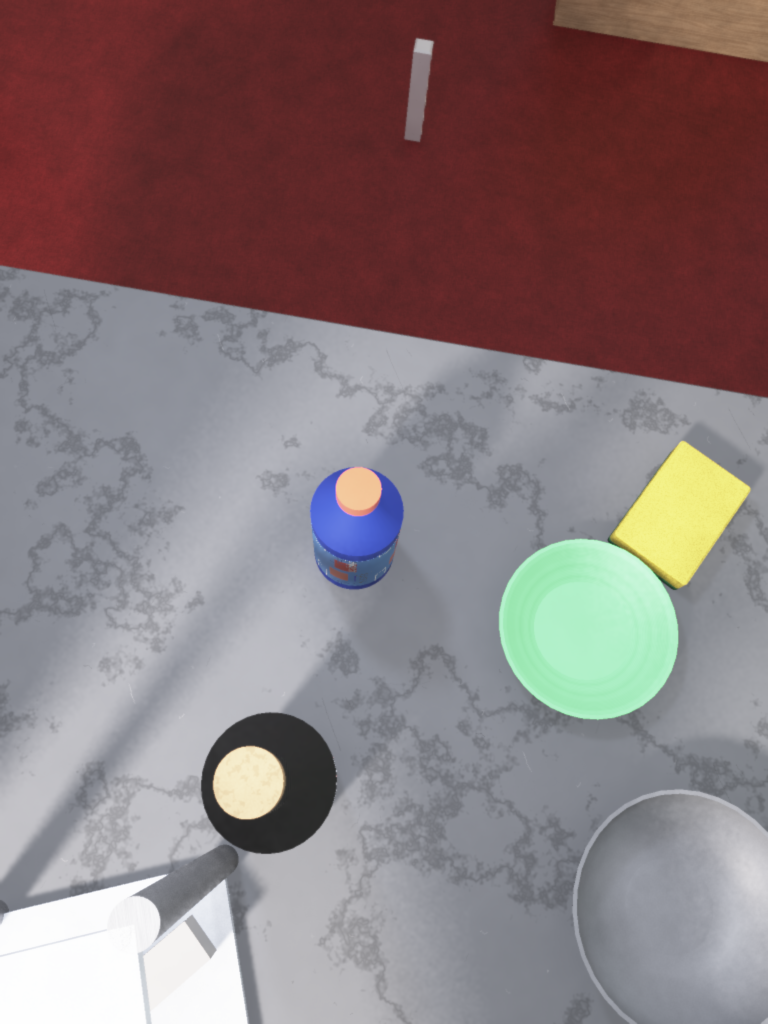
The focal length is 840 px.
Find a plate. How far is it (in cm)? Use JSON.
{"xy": [588, 629], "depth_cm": 69.5}
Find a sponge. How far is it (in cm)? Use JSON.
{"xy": [680, 515], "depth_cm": 70.8}
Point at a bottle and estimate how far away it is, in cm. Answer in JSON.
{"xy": [263, 783], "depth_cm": 36.5}
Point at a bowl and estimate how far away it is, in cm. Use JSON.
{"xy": [676, 911], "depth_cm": 63.4}
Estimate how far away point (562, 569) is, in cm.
70.3
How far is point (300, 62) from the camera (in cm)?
197.9
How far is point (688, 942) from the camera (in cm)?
62.7
